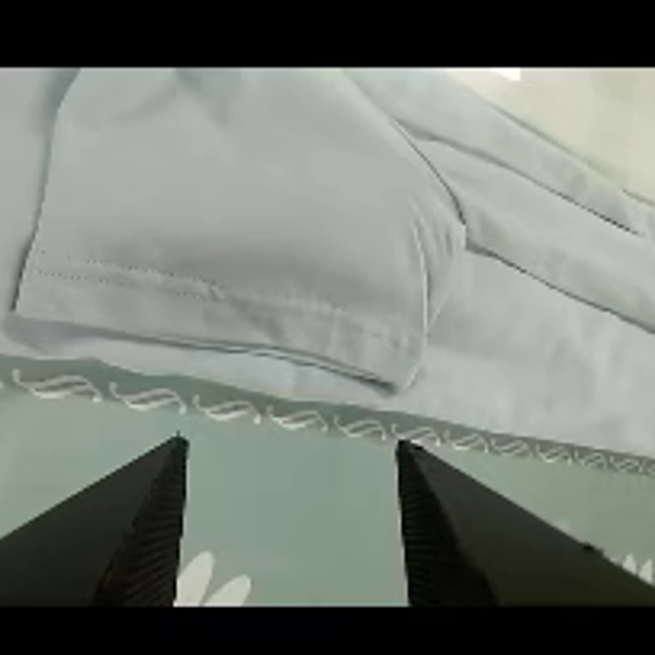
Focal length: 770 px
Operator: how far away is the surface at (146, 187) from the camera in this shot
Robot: About 28.9 centimetres.
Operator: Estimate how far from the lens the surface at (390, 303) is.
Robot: About 36.0 centimetres.
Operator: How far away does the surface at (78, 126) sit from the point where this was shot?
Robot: About 27.5 centimetres.
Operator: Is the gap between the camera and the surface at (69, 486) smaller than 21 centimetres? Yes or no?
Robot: No.
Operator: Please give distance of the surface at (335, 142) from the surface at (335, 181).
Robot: About 1.7 centimetres.
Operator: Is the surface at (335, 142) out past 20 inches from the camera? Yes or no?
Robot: No.
